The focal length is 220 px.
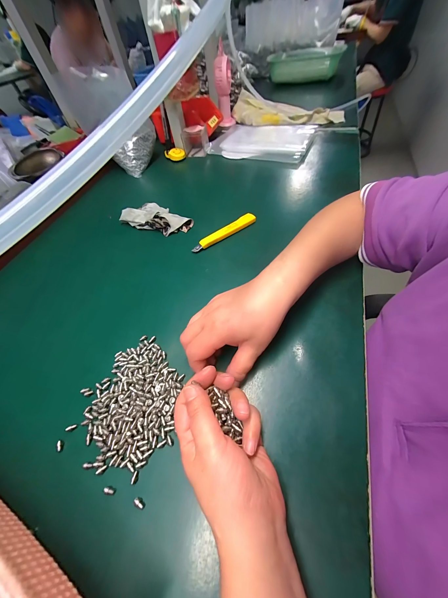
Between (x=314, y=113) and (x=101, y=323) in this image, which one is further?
(x=314, y=113)

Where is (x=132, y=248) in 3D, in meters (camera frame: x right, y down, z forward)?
(-0.166, -0.091, 0.399)

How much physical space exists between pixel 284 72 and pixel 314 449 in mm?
1241

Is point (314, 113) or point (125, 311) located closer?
point (125, 311)

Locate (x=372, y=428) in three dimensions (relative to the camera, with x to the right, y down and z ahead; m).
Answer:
(0.148, 0.129, 0.219)

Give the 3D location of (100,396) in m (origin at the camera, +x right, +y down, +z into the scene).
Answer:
(-0.141, 0.111, 0.252)

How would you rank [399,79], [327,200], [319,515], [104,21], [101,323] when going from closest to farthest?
[319,515]
[101,323]
[327,200]
[104,21]
[399,79]

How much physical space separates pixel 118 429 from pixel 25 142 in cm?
101.5

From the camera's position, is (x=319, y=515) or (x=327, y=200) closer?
(x=319, y=515)

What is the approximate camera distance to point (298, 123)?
58.9 centimetres

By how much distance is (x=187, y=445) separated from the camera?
0.583ft

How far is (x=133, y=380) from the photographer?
10.06 inches

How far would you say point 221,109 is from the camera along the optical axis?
718 mm

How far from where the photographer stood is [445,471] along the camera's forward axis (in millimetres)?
157

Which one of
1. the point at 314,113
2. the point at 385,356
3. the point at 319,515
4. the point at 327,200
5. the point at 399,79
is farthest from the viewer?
the point at 399,79

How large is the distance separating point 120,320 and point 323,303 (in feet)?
0.981

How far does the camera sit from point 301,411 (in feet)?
0.728

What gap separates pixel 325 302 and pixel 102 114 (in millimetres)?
665

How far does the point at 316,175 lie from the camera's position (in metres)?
0.473

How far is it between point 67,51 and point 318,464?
1.970m

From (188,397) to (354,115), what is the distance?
3.194ft

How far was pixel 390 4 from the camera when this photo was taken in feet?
3.795

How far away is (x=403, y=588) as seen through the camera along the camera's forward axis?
0.485 feet
